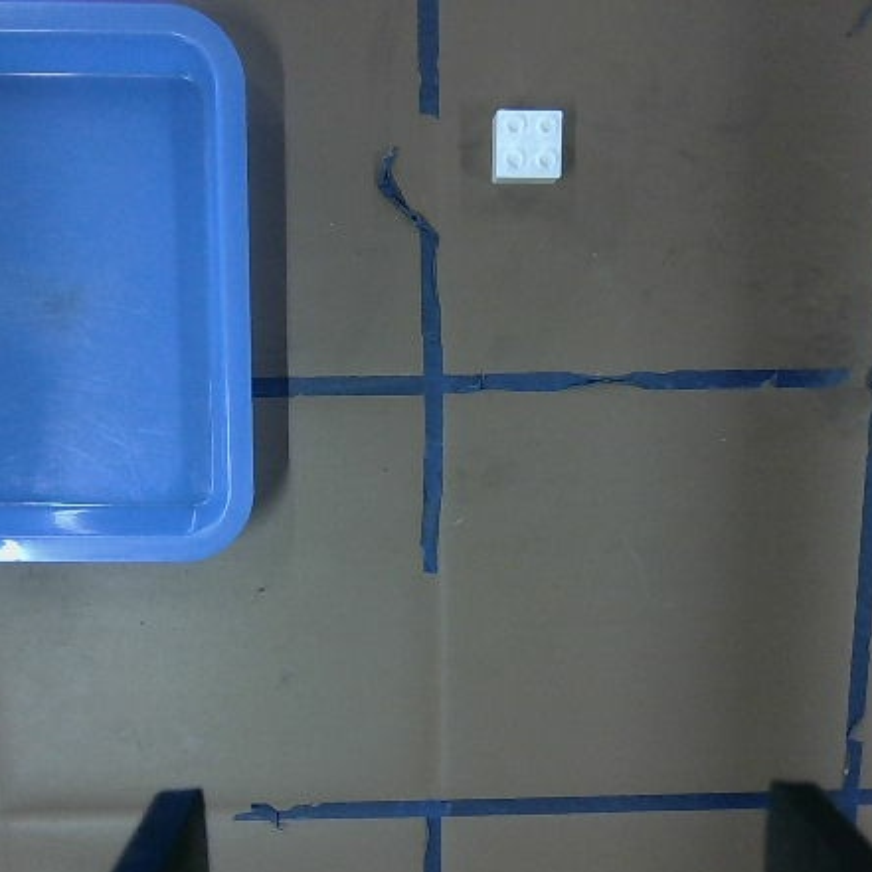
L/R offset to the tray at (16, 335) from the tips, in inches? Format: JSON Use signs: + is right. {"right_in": -9}
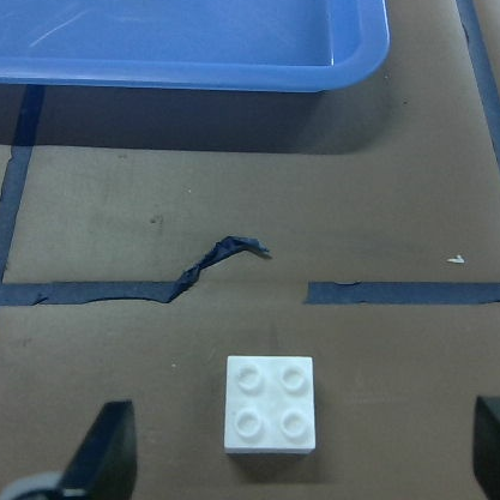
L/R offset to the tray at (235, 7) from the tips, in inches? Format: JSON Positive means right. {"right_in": -1}
